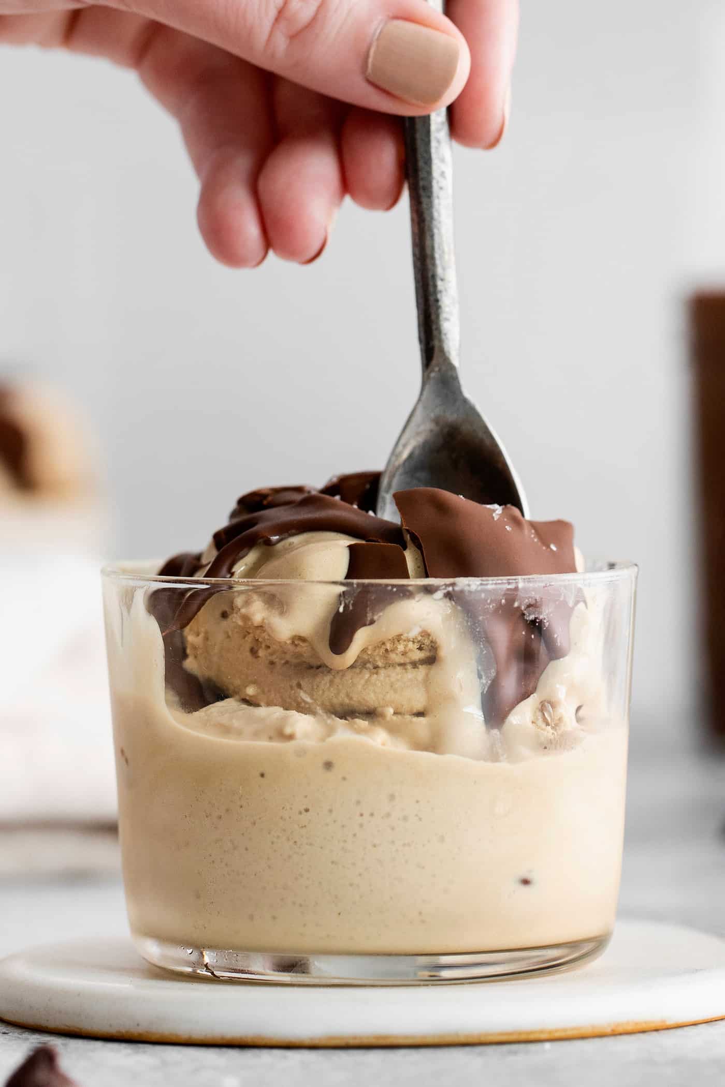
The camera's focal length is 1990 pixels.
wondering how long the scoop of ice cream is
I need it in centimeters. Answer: 6.3 cm
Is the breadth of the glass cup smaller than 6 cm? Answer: nope
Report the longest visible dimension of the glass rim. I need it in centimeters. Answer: 8.1 cm
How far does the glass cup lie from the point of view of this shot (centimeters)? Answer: 29.7 cm
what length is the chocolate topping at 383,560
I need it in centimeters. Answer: 6.2 cm
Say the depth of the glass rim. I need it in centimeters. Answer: 29.5 cm
